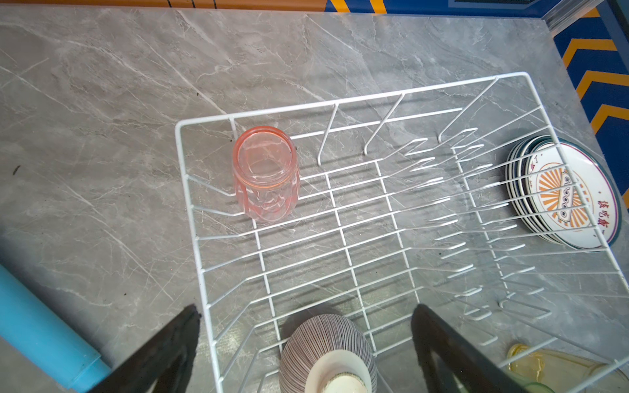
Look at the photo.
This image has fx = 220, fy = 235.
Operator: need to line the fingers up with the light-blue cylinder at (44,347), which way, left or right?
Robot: I'd say left.
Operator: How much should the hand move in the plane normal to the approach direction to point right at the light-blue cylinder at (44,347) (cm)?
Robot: The gripper should go 25.6 cm left and 13.7 cm down.
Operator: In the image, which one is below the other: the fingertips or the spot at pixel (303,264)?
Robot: In the image, the fingertips are below the spot at pixel (303,264).
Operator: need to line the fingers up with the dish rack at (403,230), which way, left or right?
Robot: I'd say right.
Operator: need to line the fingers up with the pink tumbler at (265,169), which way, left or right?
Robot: I'd say left.
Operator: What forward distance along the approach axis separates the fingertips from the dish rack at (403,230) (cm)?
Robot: Close to 21.5 cm.
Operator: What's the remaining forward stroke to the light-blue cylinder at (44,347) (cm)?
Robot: About 7.2 cm along the axis.
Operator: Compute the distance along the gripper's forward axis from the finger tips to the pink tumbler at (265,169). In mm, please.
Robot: About 134 mm, forward only.
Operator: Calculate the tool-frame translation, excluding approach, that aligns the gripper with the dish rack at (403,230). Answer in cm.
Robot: To center the dish rack at (403,230) on the tool axis, the gripper moves 15.1 cm right and 11.1 cm down.
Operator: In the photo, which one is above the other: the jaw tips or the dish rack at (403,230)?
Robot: In the photo, the dish rack at (403,230) is above the jaw tips.
